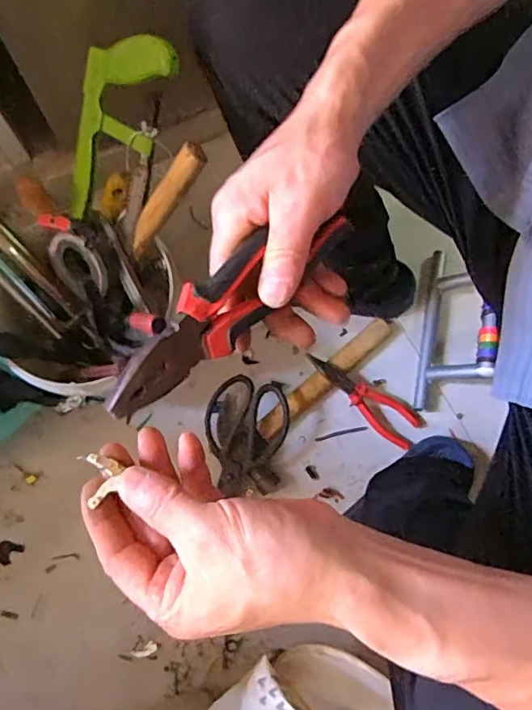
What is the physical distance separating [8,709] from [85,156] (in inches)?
26.91

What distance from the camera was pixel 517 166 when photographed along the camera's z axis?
1.420ft

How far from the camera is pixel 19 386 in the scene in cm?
67.2

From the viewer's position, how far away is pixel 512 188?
17.22 inches

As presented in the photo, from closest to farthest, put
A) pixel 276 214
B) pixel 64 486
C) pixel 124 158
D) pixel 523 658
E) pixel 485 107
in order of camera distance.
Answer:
pixel 523 658 < pixel 276 214 < pixel 485 107 < pixel 124 158 < pixel 64 486

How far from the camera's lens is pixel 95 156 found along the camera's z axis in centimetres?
63.6

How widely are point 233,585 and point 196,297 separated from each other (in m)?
0.150

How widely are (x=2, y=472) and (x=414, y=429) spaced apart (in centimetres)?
58.9

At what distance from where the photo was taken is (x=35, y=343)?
63.6 centimetres

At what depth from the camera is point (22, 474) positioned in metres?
0.754

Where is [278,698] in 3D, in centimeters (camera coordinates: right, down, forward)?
(1.1, 29.6, 46.6)

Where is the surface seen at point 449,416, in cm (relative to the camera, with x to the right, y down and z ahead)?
(27.1, 9.1, 79.7)

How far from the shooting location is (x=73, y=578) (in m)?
0.717

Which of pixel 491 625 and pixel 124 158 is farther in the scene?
pixel 124 158

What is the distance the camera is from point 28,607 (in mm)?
703

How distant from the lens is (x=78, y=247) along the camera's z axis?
63.1cm

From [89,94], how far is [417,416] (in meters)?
0.593

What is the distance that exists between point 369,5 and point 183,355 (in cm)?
23.3

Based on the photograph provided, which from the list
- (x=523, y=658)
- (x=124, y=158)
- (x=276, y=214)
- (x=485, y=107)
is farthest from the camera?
(x=124, y=158)

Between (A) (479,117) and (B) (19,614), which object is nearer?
(A) (479,117)

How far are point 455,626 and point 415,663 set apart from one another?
26 millimetres

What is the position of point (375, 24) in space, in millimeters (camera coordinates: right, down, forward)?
(63, -191, 313)

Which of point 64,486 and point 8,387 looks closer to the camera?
point 8,387
